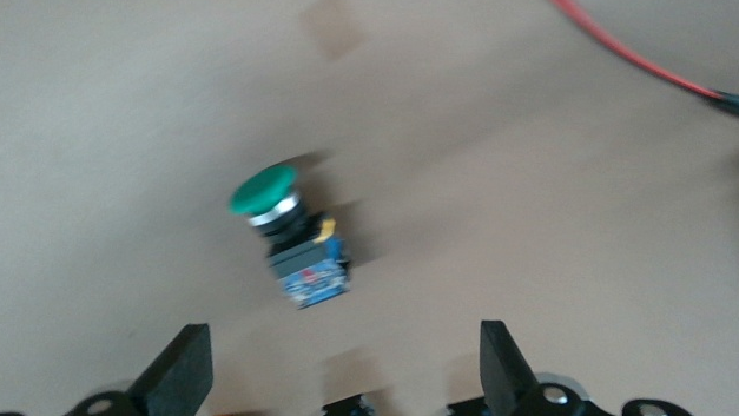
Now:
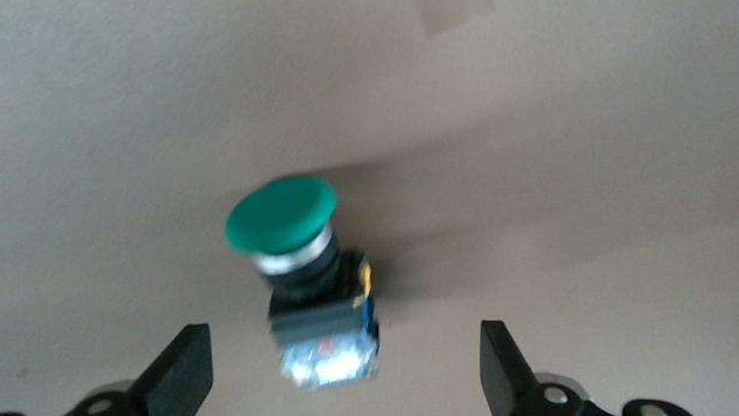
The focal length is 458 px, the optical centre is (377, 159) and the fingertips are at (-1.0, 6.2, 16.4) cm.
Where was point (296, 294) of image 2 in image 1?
[281, 239]
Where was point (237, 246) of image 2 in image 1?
[237, 213]
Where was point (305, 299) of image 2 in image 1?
[289, 242]
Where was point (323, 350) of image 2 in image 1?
[307, 277]
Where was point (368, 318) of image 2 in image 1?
[336, 253]
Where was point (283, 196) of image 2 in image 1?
[261, 178]
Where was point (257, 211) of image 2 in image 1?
[246, 190]
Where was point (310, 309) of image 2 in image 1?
[292, 248]
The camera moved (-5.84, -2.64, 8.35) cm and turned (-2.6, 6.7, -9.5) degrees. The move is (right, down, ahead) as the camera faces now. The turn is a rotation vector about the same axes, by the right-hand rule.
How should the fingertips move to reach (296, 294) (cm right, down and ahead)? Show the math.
In image 1: (281, 239)
Lens distortion: small
Corrected for the turn = (281, 239) rotated by (2.6, -6.7, 9.5) degrees = (214, 198)
Shift in y = 198 - 294 = -96 px
Pixels from centre = 198 - 159 = 39 px
Depth = (focal length · move down - pixels from centre · move ahead) / shift = (458 · (-2.64) - 39 · 8.35) / (-96) = (-1209.12 - 325.65) / (-96) = -1534.77 / (-96) = 16.0 cm
Right of the camera = (x - centre x) · depth / focal length = (296 - 377) · 16.0 / 458 = -2.8 cm
Down from the camera = (y - centre y) · depth / focal length = (294 - 159) · 16.0 / 458 = 4.7 cm
Offset = (right, down, depth) - fingertips = (-2.8, 4.7, 16.0) - (-1.0, 6.2, 16.4) = (-1.8, -1.5, -0.4) cm
Between the fingers? maybe
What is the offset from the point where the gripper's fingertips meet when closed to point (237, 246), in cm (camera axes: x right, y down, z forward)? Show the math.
In image 1: (237, 213)
Lens distortion: small
Corrected for the turn = (237, 213) rotated by (2.6, -6.7, 9.5) degrees = (171, 165)
Shift in y = 165 - 246 = -81 px
Pixels from centre = 165 - 159 = 6 px
Depth = (focal length · move down - pixels from centre · move ahead) / shift = (458 · (-2.64) - 6 · 8.35) / (-81) = (-1209.12 - 50.1) / (-81) = -1259.22 / (-81) = 15.5 cm
Right of the camera = (x - centre x) · depth / focal length = (237 - 377) · 15.5 / 458 = -4.7 cm
Down from the camera = (y - centre y) · depth / focal length = (246 - 159) · 15.5 / 458 = 2.9 cm
Offset = (right, down, depth) - fingertips = (-4.7, 2.9, 15.5) - (-1.0, 6.2, 16.4) = (-3.7, -3.3, -0.9) cm
Between the fingers? no
